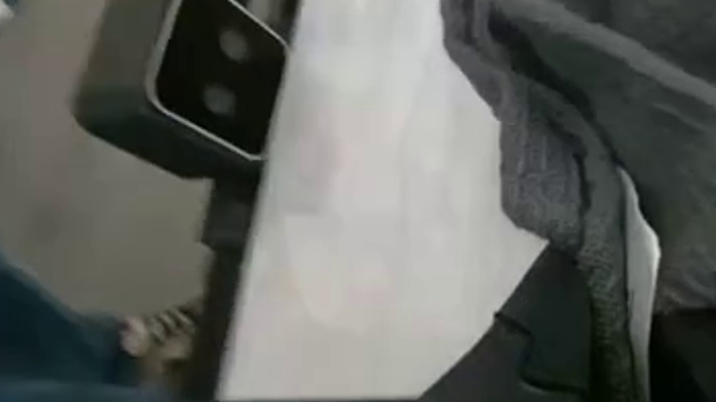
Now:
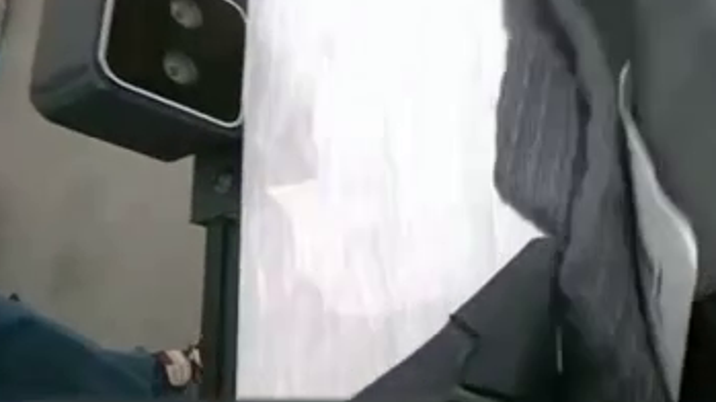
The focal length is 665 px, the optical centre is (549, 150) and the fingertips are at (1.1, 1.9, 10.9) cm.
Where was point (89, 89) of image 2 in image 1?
[132, 112]
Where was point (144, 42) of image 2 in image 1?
[191, 70]
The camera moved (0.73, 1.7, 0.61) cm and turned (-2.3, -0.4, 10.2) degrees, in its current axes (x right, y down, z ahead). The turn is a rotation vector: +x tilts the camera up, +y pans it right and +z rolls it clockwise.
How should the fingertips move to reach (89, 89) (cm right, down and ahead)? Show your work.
In image 1: (132, 112)
Lens distortion: small
With the camera's turn undone = (132, 112) rotated by (2.3, 0.4, -10.2) degrees = (136, 159)
Parallax in y = 159 - 89 = 70 px
Pixels from centre = 159 - 150 = 9 px
Depth = (focal length · move down - pixels from centre · move ahead) / parallax = (665 · 1.7 - 9 · 0.61) / 70 = (1130.5 - 5.49) / 70 = 1125.01 / 70 = 16.1 cm
Right of the camera = (x - centre x) · depth / focal length = (89 - 549) · 16.1 / 665 = -11.1 cm
Down from the camera = (y - centre y) · depth / focal length = (89 - 150) · 16.1 / 665 = -1.5 cm
Offset = (right, down, depth) - fingertips = (-11.1, -1.5, 16.1) - (1.1, 1.9, 10.9) = (-12.2, -3.4, 5.2) cm
Would the fingertips close on that exact spot? no
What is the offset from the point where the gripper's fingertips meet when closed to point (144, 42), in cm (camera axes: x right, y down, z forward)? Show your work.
In image 1: (191, 70)
Lens distortion: small
With the camera's turn undone = (191, 70) rotated by (2.3, 0.4, -10.2) degrees = (185, 108)
Parallax in y = 108 - 42 = 66 px
Pixels from centre = 108 - 150 = -42 px
Depth = (focal length · move down - pixels from centre · move ahead) / parallax = (665 · 1.7 - (-42) · 0.61) / 66 = (1130.5 - (-25.62)) / 66 = 1156.12 / 66 = 17.5 cm
Right of the camera = (x - centre x) · depth / focal length = (144 - 549) · 17.5 / 665 = -10.7 cm
Down from the camera = (y - centre y) · depth / focal length = (42 - 150) · 17.5 / 665 = -2.8 cm
Offset = (right, down, depth) - fingertips = (-10.7, -2.8, 17.5) - (1.1, 1.9, 10.9) = (-11.8, -4.7, 6.6) cm
Would the fingertips close on that exact spot? no
